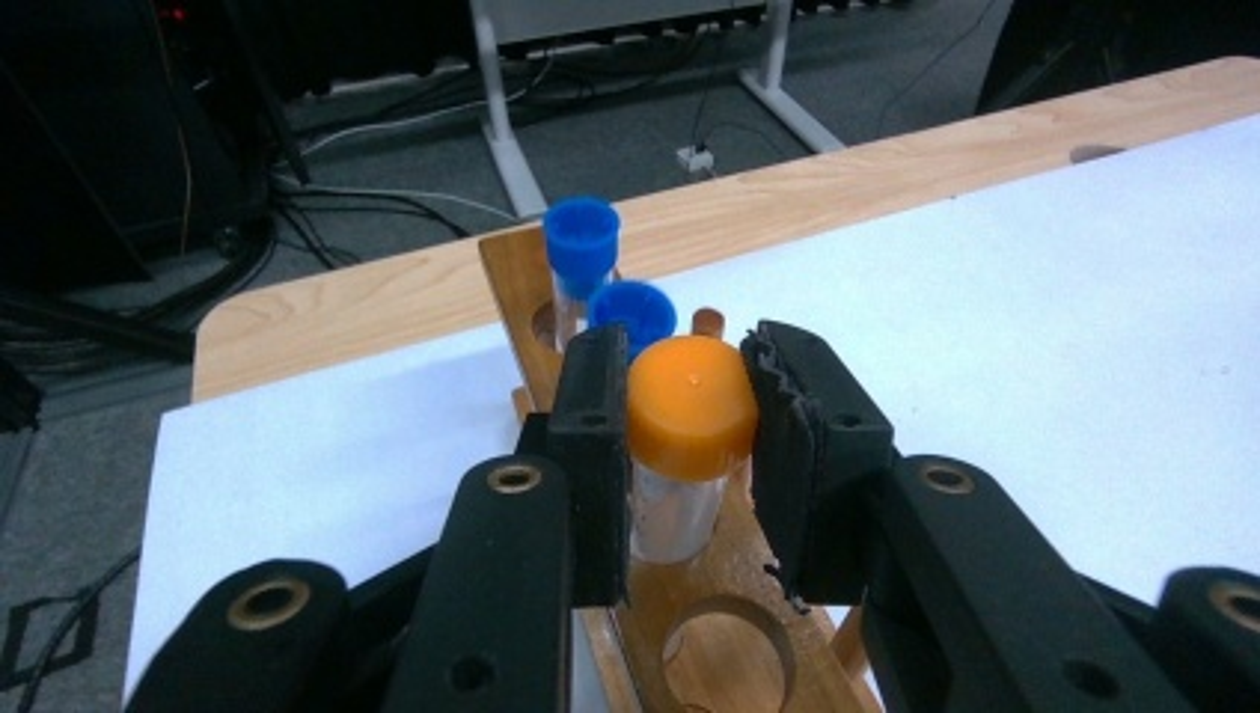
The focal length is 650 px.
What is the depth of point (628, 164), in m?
1.546
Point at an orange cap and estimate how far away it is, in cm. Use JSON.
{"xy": [687, 393], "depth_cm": 9.2}
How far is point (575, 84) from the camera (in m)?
1.846
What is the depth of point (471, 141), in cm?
165.4
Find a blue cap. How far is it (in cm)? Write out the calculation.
Location: (631, 304)
Edge pixels: (601, 289), (662, 337)
Size in the image = sqrt((662 - 601)^2 + (337 - 289)^2) = 78 px
Physical size ≈ 1.2 cm
Depth = focal length * physical size / size in the image = 650 * 1.2 / 78 = 10.0 cm
